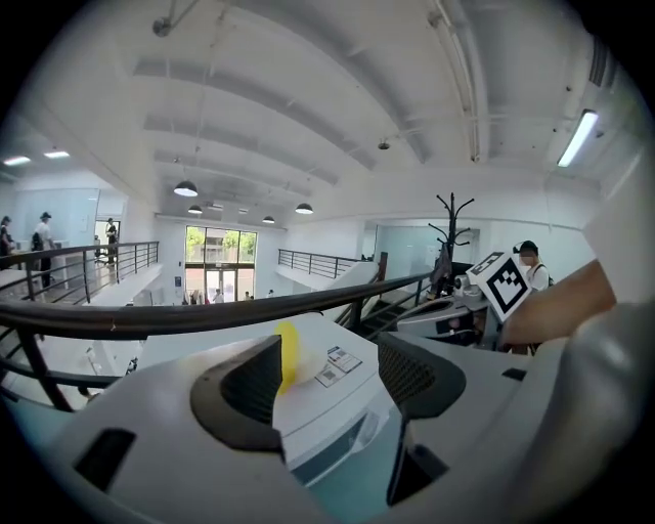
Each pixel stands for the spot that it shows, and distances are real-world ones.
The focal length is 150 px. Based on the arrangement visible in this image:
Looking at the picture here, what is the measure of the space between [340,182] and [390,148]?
7.364 feet

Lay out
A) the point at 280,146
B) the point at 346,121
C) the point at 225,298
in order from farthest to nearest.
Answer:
1. the point at 225,298
2. the point at 280,146
3. the point at 346,121

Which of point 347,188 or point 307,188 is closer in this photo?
point 347,188

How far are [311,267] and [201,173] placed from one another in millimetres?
5086

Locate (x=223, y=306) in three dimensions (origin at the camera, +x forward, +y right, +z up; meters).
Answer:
(0.388, -0.307, -0.132)

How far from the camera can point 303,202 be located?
6201 mm

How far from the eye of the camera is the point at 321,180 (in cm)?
478.0

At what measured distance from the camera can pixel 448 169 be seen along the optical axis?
9.290 feet

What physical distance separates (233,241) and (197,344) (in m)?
7.038

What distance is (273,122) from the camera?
7.947ft

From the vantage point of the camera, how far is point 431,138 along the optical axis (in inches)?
89.22

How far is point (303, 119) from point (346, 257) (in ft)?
13.015

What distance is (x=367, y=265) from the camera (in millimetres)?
3797

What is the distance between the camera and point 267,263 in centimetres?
687.9

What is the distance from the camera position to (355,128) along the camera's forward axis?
2544 millimetres

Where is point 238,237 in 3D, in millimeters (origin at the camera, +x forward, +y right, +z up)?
(6132, -3934, 1001)

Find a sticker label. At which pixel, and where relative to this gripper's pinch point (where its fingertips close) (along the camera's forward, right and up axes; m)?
[338, 366], offset (0.127, 0.006, -0.130)

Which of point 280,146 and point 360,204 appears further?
point 360,204
